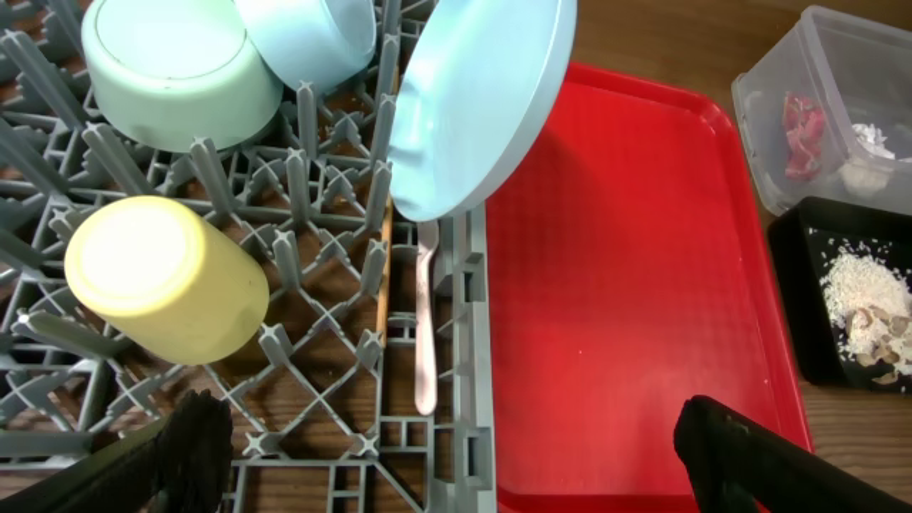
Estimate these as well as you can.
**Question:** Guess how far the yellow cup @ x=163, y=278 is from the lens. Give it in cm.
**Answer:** 19.7 centimeters

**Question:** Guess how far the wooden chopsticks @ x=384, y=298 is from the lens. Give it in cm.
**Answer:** 31.4 centimeters

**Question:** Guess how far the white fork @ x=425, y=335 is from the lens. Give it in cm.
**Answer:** 31.5 centimeters

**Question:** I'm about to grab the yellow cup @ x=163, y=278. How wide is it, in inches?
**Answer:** 2.4 inches

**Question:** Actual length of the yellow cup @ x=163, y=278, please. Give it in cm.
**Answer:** 10.1 centimeters

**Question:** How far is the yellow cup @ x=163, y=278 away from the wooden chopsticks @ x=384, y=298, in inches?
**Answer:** 5.5 inches

